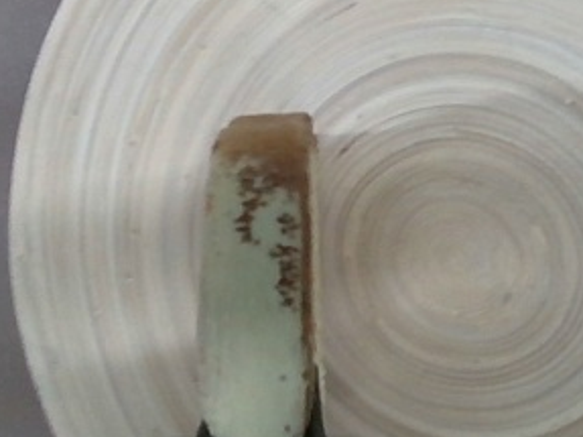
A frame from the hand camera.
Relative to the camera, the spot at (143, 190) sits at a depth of 0.280 m.
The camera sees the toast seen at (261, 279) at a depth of 0.124 m.
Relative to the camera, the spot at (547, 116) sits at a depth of 0.237 m.
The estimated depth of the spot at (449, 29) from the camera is 0.238 m.
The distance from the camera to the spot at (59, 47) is 0.265 m.
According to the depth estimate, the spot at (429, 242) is 0.260 m from the camera.
